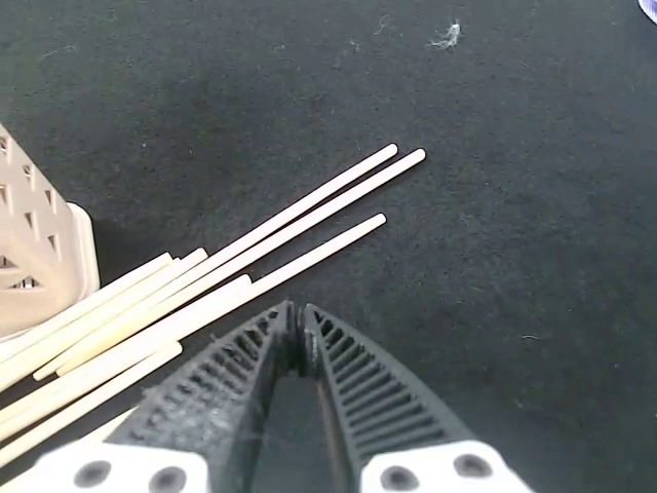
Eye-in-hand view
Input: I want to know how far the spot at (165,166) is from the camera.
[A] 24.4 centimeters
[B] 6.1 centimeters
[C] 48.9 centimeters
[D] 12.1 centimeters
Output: A
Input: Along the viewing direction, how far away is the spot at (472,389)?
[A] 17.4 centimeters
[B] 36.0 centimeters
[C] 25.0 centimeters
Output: A
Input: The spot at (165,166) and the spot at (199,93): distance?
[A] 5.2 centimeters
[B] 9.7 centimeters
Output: A
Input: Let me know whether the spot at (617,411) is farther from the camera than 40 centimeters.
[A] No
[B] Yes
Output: A
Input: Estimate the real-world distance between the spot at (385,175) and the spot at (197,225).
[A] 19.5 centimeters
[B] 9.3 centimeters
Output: B
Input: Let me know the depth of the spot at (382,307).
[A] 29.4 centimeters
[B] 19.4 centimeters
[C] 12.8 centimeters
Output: B
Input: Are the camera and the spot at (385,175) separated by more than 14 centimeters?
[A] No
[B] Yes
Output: B
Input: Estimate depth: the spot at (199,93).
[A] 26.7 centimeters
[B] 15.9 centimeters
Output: A
